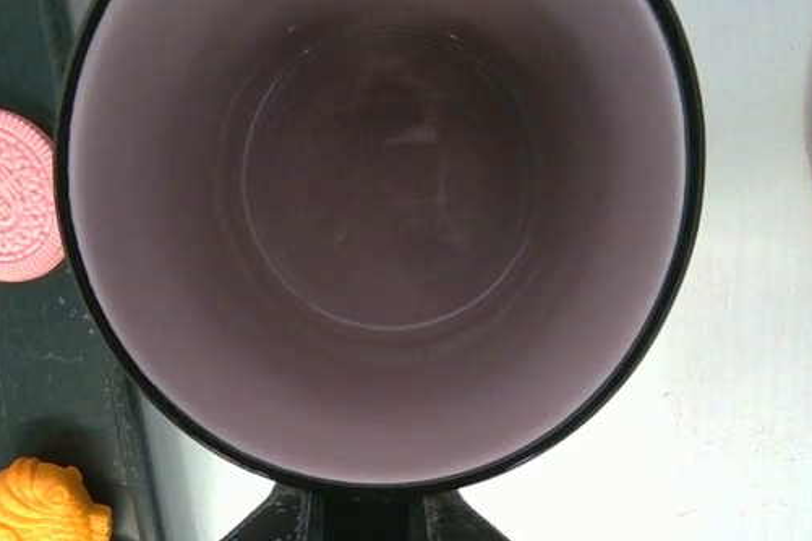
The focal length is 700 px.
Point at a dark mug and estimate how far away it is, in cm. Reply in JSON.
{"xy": [380, 170], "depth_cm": 14.9}
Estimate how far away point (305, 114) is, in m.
0.142
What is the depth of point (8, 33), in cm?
17.3
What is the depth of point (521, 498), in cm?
21.0
